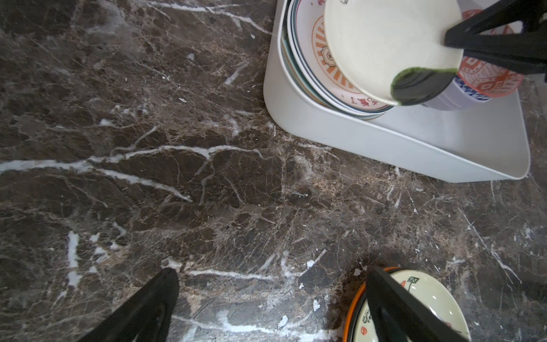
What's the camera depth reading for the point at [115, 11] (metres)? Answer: 0.196 metres
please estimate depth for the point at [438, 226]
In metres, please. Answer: 0.286 metres
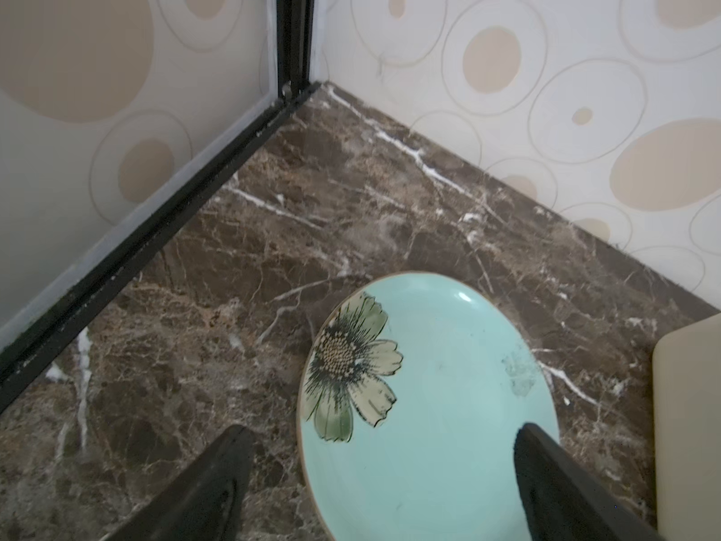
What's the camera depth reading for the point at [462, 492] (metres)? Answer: 0.215 metres
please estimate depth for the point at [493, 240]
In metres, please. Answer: 0.328 metres
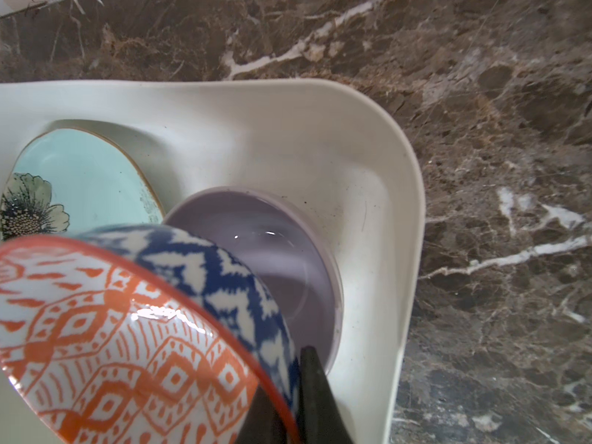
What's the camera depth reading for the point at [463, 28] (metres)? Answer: 0.146 metres
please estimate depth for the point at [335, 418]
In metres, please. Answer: 0.062 metres
